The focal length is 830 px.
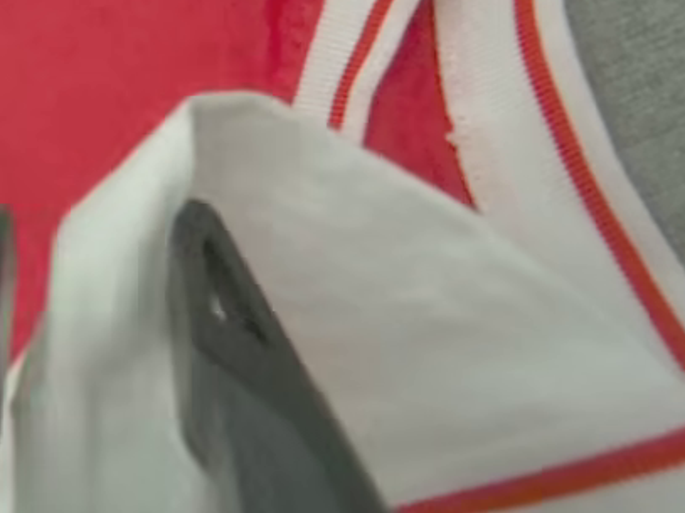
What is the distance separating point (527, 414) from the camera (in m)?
0.126

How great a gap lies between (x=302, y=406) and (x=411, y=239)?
50mm

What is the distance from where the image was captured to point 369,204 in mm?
119

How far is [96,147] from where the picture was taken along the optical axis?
0.546ft

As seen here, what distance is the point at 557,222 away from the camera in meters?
0.150

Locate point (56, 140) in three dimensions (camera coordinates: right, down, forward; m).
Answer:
(-0.059, -0.024, 0.170)

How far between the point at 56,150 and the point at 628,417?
111 millimetres

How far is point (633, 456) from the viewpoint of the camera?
127 millimetres

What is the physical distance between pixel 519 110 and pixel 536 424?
0.180 ft

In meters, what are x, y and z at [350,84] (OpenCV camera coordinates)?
(0.002, -0.031, 0.156)

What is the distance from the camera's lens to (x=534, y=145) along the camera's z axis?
6.06 inches

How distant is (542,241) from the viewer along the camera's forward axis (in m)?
0.150

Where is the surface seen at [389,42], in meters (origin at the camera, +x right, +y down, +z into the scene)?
(0.008, -0.038, 0.155)

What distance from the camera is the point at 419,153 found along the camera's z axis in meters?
0.156

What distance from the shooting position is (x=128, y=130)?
16.4 cm
